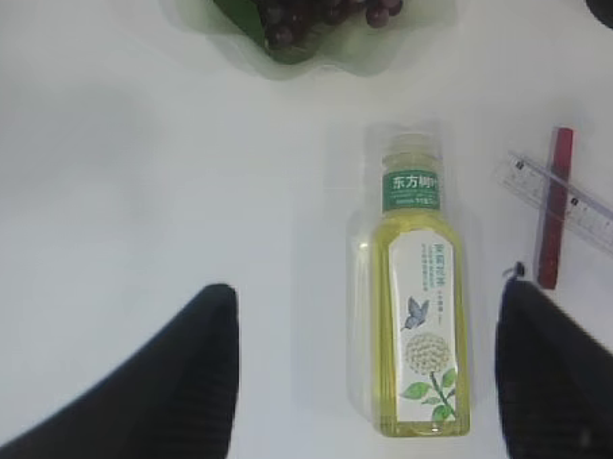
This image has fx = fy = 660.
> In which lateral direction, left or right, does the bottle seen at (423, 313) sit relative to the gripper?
Right.
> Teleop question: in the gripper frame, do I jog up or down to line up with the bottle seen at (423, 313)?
Down.
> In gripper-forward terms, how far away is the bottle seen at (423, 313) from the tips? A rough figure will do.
10 inches.
